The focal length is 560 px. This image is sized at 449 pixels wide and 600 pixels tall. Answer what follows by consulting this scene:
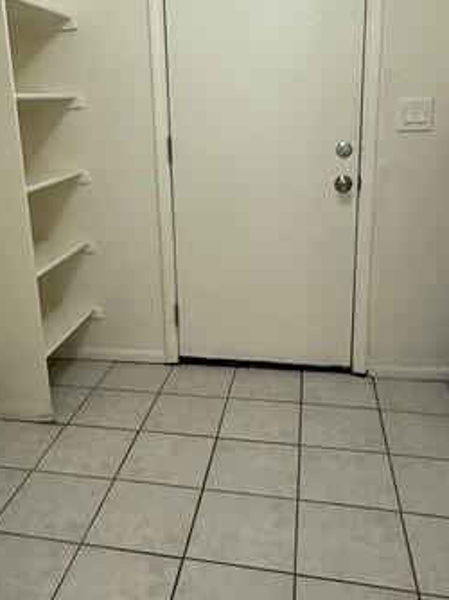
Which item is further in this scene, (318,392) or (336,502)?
(318,392)

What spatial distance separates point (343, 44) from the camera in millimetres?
2218

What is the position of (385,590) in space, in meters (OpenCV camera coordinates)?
(0.40, 0.73, 1.56)

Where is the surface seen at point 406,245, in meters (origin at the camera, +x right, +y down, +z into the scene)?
(0.74, -0.24, 2.46)

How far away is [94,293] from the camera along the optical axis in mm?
2710

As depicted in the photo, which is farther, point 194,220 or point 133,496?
point 194,220

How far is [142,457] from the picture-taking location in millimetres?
2068

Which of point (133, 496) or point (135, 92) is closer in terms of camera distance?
point (133, 496)

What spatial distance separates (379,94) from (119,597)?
1964 millimetres

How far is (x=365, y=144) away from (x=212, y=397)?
123cm

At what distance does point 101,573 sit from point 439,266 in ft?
5.79

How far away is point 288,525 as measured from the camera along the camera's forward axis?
177 centimetres

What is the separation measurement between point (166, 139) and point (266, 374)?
1167 millimetres

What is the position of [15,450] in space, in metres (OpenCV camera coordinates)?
(-0.80, 0.56, 2.10)

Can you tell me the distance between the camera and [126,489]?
1.90m

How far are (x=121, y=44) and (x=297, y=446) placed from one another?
1.77 meters

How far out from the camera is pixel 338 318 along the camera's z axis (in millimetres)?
2609

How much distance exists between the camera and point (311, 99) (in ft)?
7.54

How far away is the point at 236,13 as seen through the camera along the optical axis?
2.22m

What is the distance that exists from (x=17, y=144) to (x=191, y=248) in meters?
0.93

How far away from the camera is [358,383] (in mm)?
2615

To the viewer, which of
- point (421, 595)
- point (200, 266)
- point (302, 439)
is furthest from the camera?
point (200, 266)

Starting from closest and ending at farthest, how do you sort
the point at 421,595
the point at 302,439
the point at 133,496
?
the point at 421,595
the point at 133,496
the point at 302,439
